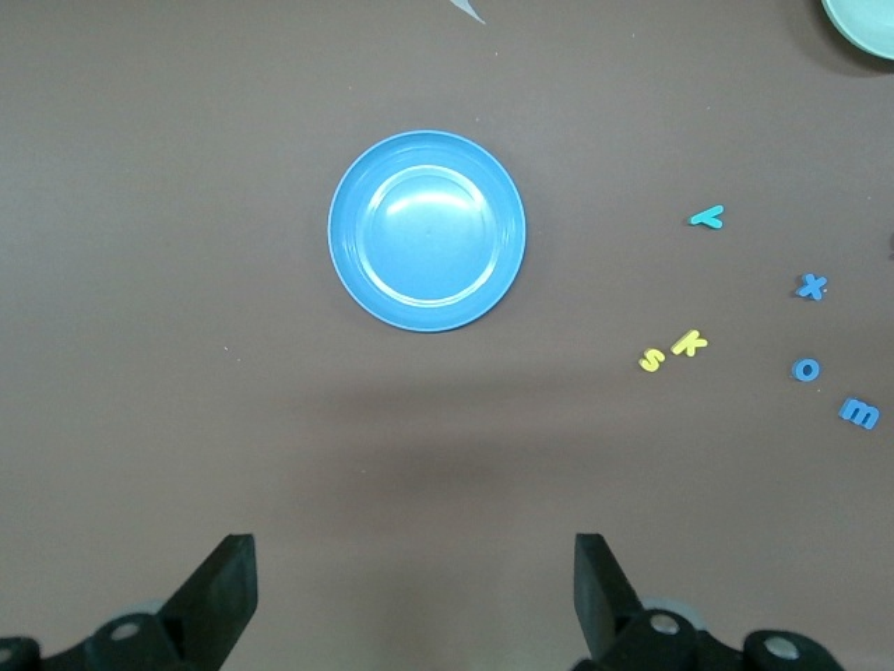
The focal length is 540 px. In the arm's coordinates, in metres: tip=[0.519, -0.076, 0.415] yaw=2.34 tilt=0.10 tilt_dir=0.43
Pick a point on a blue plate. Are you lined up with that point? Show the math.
Blue plate: at (426, 213)
Where the gripper would land: (455, 327)
Error right in the image ~ -0.027 m
Error up in the image ~ 0.118 m
Image right, in the arm's axes = (cos(yaw), sin(yaw)) = (cos(2.34), sin(2.34)) = (-0.696, 0.718)
Image up, in the arm's axes = (-sin(yaw), cos(yaw)) = (-0.718, -0.696)
Move = error right * image right + error up * image up = -0.027 * (-0.696, 0.718) + 0.118 * (-0.718, -0.696) = (-0.066, -0.102) m
New position = tip + move = (0.519, -0.076) + (-0.066, -0.102) = (0.453, -0.178) m
Distance to move = sqrt((-0.066)**2 + (-0.102)**2) = 0.121 m
Lined up (within 0.02 m)? 0.121 >= 0.02, so no
